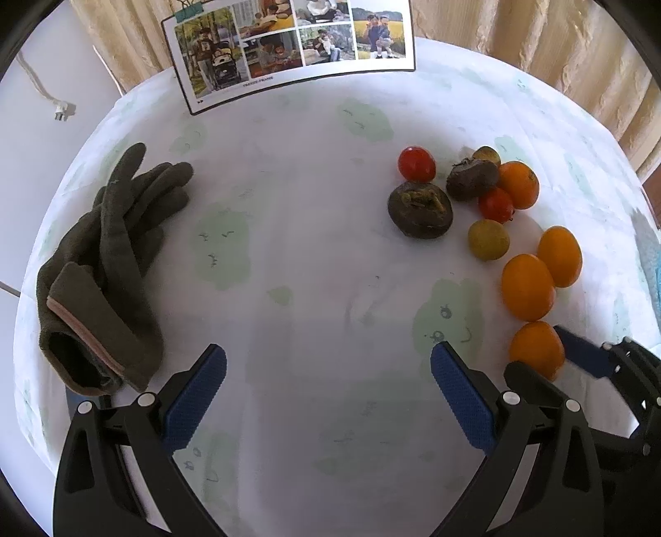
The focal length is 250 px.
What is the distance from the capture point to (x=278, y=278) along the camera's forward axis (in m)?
0.151

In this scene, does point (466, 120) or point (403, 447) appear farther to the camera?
point (466, 120)

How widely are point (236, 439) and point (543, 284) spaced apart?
0.200m

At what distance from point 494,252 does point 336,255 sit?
0.101m

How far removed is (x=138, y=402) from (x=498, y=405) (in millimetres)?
118

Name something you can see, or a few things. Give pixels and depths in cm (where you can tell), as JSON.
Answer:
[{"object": "dark green glove", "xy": [108, 264]}, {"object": "white tablecloth", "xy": [310, 256], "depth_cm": 15.5}, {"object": "photo collage card", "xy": [288, 45]}]

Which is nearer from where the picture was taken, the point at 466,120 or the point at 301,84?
the point at 466,120

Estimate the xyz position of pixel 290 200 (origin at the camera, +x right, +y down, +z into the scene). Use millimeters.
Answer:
(-26, -51, 171)

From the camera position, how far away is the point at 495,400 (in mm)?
64

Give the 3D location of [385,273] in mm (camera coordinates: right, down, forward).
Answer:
(34, 1, 148)

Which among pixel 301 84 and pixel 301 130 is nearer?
pixel 301 130

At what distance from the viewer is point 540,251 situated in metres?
0.135

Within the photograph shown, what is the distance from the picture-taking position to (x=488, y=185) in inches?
5.49

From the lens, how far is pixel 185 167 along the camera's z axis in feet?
0.548

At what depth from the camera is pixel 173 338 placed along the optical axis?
0.140m

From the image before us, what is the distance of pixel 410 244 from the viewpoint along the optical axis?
0.154 meters

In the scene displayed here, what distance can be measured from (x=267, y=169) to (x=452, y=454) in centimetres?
23.5

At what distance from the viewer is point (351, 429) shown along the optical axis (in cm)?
11.8
